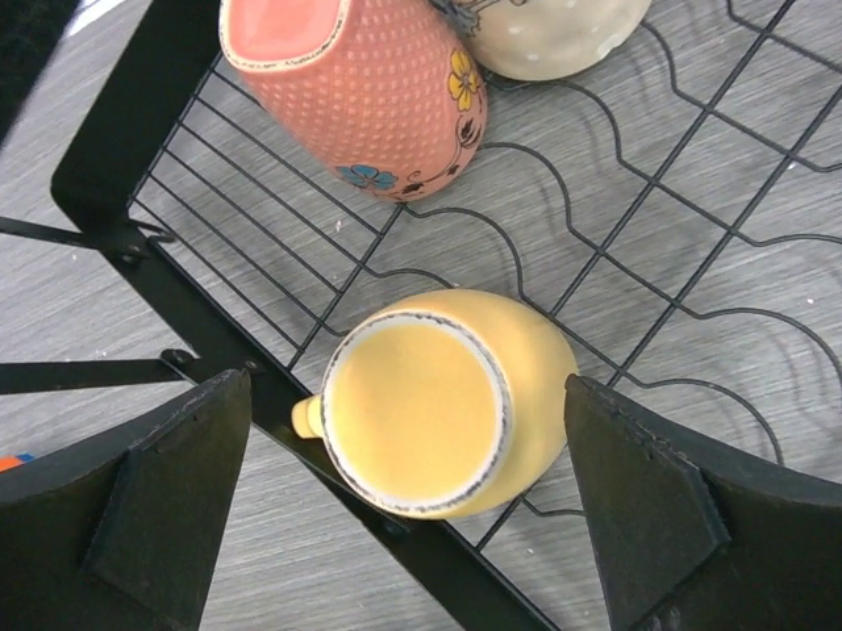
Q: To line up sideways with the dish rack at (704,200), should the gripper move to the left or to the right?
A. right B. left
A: A.
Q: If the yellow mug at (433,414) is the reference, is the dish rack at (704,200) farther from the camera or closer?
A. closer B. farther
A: B.
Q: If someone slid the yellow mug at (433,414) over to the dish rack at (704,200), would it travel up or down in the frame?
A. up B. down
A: A.
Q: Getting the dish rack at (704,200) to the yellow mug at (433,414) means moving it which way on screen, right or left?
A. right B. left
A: B.
